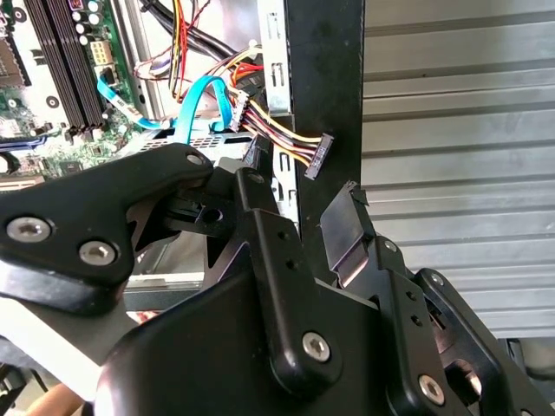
- which nearer the surface at (x=521, y=150) vs the surface at (x=295, y=243): surface at (x=295, y=243)
- closest between the surface at (x=378, y=336) and the surface at (x=240, y=123): surface at (x=378, y=336)
- the surface at (x=147, y=70) distance from viewpoint (cm): 31.9
- farther from camera (the surface at (x=303, y=193) vs the surface at (x=311, y=75)): surface at (x=303, y=193)
- Euclidean distance the surface at (x=240, y=123) to the surface at (x=147, y=70) (cm): 18.9
